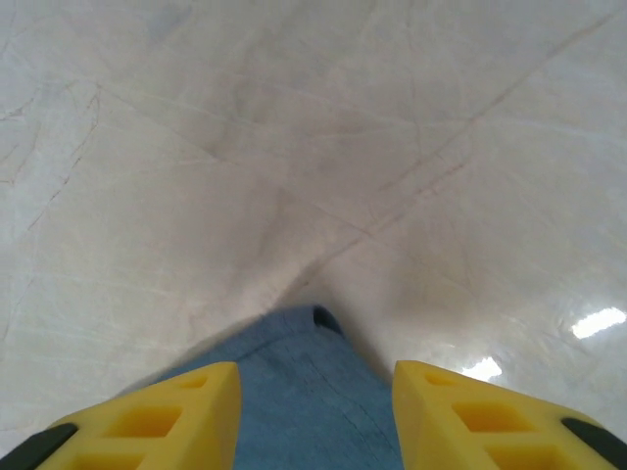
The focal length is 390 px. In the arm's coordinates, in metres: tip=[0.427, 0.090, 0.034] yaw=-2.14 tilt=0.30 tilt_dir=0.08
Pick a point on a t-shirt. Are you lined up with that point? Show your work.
T-shirt: at (309, 392)
Going straight down, the gripper lands at: (328, 339)
Error right in the image ≈ -0.006 m
Error up in the image ≈ -0.019 m
Image right, in the arm's axes = (cos(yaw), sin(yaw)) = (cos(-2.14), sin(-2.14)) = (-0.539, -0.842)
Image up, in the arm's axes = (-sin(yaw), cos(yaw)) = (0.842, -0.539)
Move = error right × image right + error up × image up = -0.006 × (-0.539, -0.842) + (-0.019) × (0.842, -0.539) = (-0.013, 0.015) m
Goal = tip + move = (0.427, 0.090) + (-0.013, 0.015) = (0.414, 0.105) m
Length of the move = √((-0.013)² + 0.015²) = 0.01985 m
Lined up (within 0.02 m)? 0.01985 < 0.02, so yes
